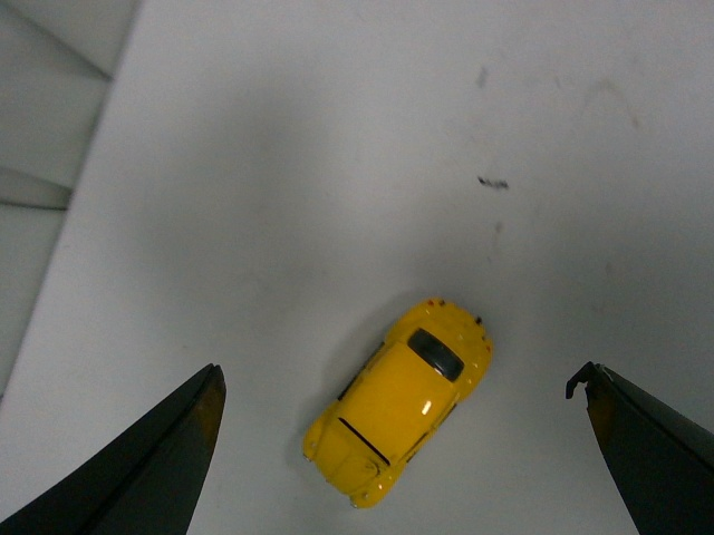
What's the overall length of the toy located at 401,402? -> I'd put the toy located at 401,402 at 0.097 meters.
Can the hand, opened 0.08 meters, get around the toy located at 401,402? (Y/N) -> Y
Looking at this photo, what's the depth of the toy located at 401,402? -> 0.180 meters.
